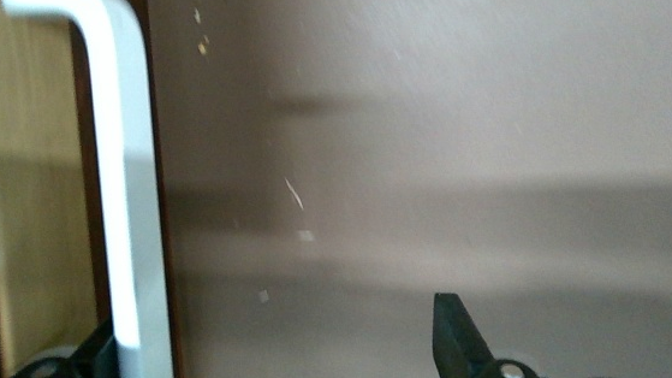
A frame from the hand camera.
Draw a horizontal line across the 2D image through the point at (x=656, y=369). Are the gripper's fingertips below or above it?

The gripper's fingertips appear above the point at (x=656, y=369) in the 2D image.

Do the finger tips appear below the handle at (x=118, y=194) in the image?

Yes.

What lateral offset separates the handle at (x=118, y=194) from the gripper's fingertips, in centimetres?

The arm's lateral step to align the jaws with the handle at (x=118, y=194) is 4.1 cm left.

